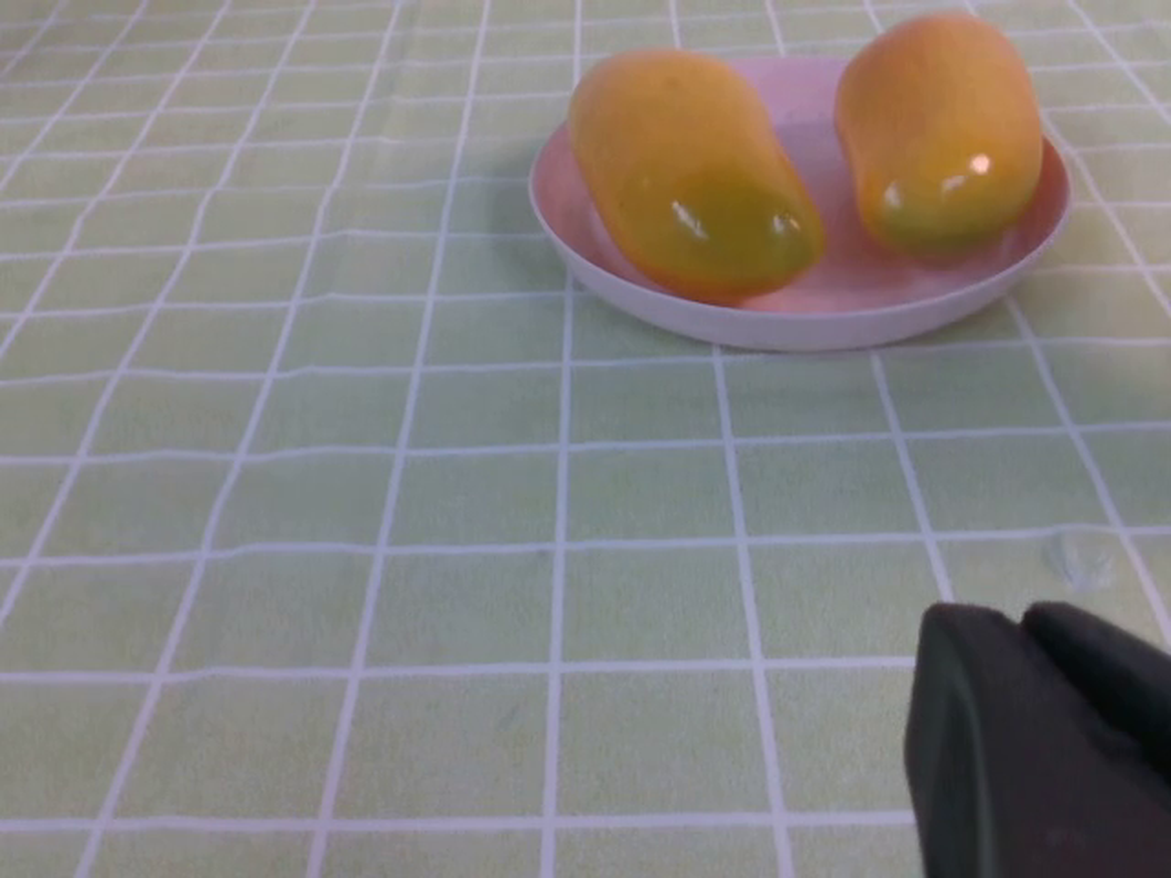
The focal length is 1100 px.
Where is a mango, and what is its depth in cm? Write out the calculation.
Pixel: (705, 205)
Edges: (601, 219), (775, 132)
Size in the image = sqrt((775 - 601)^2 + (219 - 132)^2) = 195 px
True size ≈ 6.2 cm
Distance from the camera = focal length * true size / size in the image = 1100 * 6.2 / 195 = 35.0 cm
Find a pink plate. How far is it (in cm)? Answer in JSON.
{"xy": [864, 297], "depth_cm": 36.7}
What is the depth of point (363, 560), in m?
0.30
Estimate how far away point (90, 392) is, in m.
0.36
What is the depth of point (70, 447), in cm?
34.0
